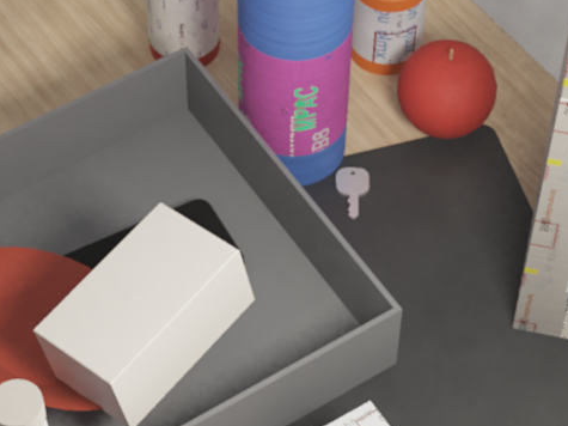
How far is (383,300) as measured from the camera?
133.3 cm

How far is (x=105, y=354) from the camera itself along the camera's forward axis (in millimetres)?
1247

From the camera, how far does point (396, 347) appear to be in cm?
136.1

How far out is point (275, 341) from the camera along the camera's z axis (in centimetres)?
138.7

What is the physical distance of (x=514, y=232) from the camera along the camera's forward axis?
4.769ft

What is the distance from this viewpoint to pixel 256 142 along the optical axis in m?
1.414

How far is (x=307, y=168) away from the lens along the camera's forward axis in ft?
4.795

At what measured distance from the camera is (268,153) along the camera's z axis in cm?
140.3

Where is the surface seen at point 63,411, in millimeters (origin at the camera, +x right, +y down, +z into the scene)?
(-163, 147, 1350)

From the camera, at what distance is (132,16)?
5.212 feet

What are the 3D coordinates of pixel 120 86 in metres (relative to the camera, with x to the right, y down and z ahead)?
(-0.130, -0.100, 1.447)

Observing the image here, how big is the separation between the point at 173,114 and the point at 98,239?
5.62 inches

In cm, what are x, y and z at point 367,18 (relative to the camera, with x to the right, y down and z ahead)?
(6.9, -16.0, 150.2)
